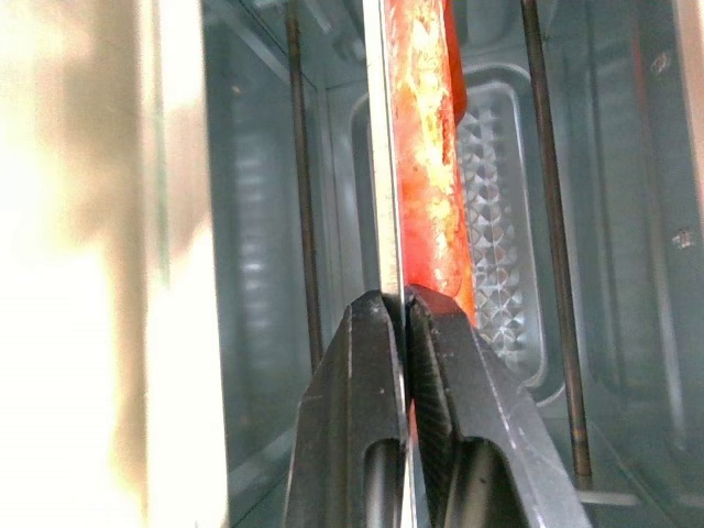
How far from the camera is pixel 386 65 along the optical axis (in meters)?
0.10

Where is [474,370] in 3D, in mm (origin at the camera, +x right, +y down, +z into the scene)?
(20, 17, 67)

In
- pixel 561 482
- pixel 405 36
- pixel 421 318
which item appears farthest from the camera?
pixel 405 36

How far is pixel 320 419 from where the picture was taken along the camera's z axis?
0.06m

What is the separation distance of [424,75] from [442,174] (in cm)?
2.5

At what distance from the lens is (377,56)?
96 millimetres

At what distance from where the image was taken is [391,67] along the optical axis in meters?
0.10

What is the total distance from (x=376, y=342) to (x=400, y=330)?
0.61 inches

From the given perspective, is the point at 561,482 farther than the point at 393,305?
No

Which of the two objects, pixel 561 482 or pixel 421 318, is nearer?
pixel 561 482

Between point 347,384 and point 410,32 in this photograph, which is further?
point 410,32

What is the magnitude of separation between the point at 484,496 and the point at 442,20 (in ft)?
0.36

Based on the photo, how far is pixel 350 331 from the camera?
0.07 metres

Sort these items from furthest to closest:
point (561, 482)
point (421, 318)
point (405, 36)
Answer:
point (405, 36), point (421, 318), point (561, 482)

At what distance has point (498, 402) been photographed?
6.3 cm

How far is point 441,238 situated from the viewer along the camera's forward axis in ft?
0.34

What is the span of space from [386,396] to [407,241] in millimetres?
47

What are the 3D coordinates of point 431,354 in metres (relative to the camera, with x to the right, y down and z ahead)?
(0.014, 0.015, 0.070)

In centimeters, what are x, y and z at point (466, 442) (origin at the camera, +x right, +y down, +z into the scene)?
(1.6, 2.4, 5.8)

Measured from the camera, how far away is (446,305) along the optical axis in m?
0.08

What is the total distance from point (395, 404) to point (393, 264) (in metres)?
0.04

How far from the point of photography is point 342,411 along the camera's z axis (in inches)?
2.44
